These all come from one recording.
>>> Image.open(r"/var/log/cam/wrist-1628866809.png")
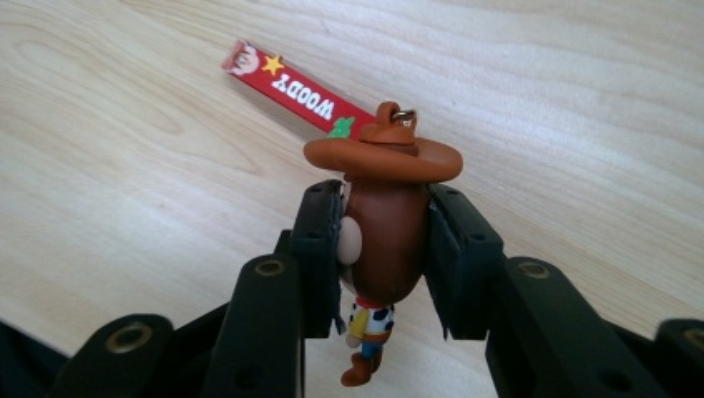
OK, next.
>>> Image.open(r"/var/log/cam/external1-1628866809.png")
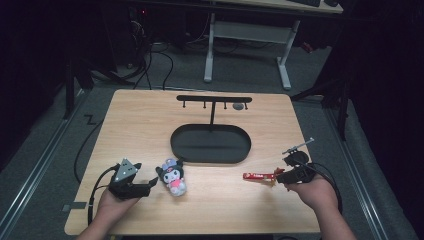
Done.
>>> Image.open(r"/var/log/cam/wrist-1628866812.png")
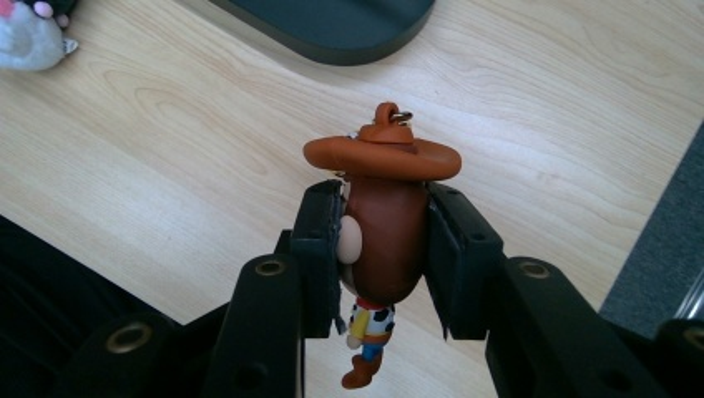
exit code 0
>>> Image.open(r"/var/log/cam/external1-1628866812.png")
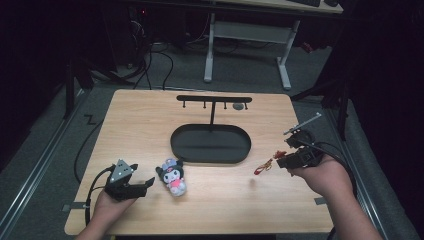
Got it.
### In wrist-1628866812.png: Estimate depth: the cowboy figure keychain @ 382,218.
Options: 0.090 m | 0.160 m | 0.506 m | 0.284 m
0.090 m

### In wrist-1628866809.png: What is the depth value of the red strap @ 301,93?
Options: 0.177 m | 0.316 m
0.177 m

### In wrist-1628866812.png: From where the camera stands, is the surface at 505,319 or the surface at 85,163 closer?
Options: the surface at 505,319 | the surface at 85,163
the surface at 505,319

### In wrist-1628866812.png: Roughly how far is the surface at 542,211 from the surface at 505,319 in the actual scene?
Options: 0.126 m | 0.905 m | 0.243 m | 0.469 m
0.243 m

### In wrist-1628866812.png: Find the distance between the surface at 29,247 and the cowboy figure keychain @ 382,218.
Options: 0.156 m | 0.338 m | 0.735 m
0.338 m

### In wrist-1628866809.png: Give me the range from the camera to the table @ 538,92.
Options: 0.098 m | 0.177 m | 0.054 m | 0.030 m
0.177 m

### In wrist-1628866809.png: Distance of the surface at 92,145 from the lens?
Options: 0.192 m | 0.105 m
0.192 m

